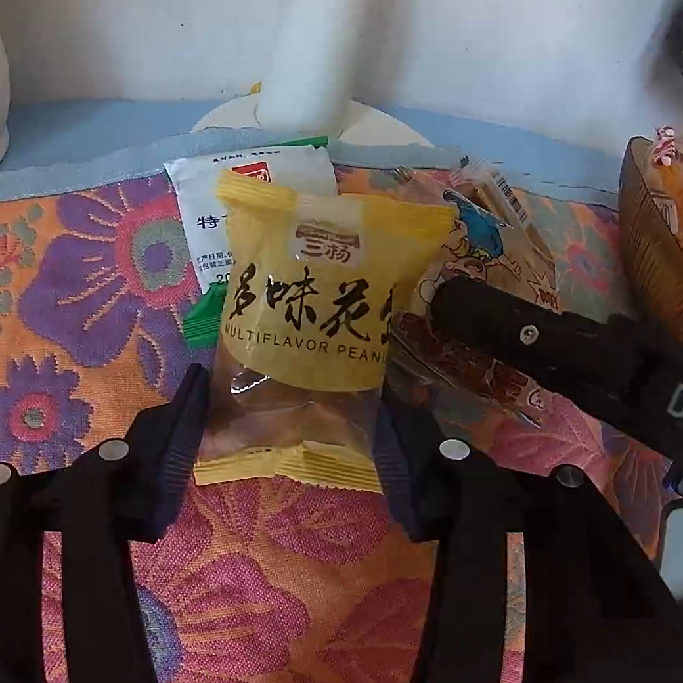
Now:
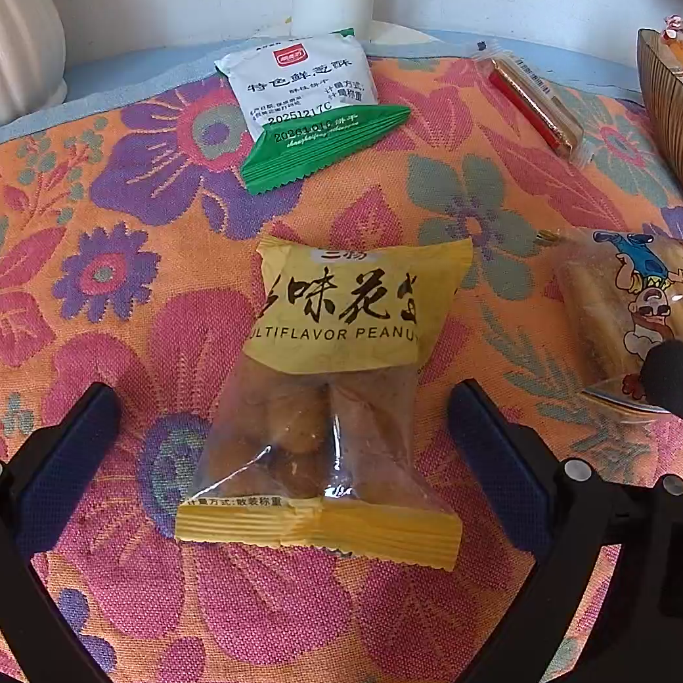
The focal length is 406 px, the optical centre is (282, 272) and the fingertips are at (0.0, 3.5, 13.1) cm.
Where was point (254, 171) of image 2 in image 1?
[195, 327]
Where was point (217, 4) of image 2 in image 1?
[182, 58]
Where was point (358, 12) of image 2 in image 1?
[336, 102]
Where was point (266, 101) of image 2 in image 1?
[216, 247]
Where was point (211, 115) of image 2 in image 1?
[154, 230]
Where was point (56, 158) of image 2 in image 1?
out of view
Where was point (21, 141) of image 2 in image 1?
out of view
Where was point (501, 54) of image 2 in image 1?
[483, 172]
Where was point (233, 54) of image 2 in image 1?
[187, 159]
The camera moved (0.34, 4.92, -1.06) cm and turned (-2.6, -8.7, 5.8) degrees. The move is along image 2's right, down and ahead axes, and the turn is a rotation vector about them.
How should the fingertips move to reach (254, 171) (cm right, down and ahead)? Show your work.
Match in image 1: (195, 327)
Lens distortion: small
Corrected for the turn = (195, 327) rotated by (2.6, 8.7, -5.8) degrees = (263, 313)
Parallax in y = 313 - 171 = 142 px
Pixels from centre = 313 - 272 = 41 px
Depth = (focal length · move down - pixels from centre · move ahead) / parallax = (406 · 4.92 - 41 · (-1.06)) / 142 = (1997.52 - (-43.46)) / 142 = 2040.98 / 142 = 14.4 cm
Right of the camera = (x - centre x) · depth / focal length = (254 - 282) · 14.4 / 406 = -1.0 cm
Down from the camera = (y - centre y) · depth / focal length = (171 - 272) · 14.4 / 406 = -3.6 cm
Offset = (right, down, depth) - fingertips = (-1.0, -3.6, 14.4) - (0.0, 3.5, 13.1) = (-1.0, -7.1, 1.3) cm
Is that point where the fingertips would close? no
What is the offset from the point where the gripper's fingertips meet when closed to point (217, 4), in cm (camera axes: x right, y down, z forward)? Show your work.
Match in image 1: (182, 58)
Lens distortion: too large to triangulate
Estimated depth ≈ 24.2 cm
Right of the camera ≈ -4.6 cm
Down from the camera ≈ -19.2 cm
Offset = (right, down, depth) - fingertips = (-4.6, -19.2, 24.2) - (0.0, 3.5, 13.1) = (-4.6, -22.7, 11.1) cm
Is that point where the fingertips would close? no
